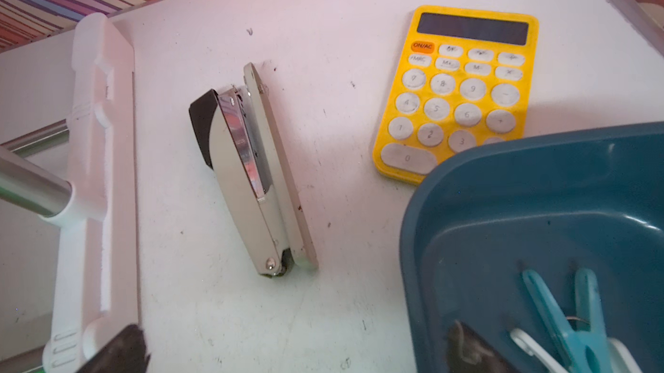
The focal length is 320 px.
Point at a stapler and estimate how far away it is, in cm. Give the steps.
Position in the image: (237, 134)
Edge pixels: (219, 183), (288, 163)
Apparent size = √((288 - 219)² + (183 - 163)²) = 72 px
Actual size ≈ 4.9 cm
Distance = focal length × actual size / apparent size = 320 × 4.9 / 72 = 21.8 cm
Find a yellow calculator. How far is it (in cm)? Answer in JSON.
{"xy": [456, 107], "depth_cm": 22.0}
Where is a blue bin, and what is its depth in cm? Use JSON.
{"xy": [639, 202], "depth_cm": 17.1}
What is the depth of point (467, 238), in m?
0.189
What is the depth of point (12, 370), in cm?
20.9
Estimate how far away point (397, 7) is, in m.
0.291
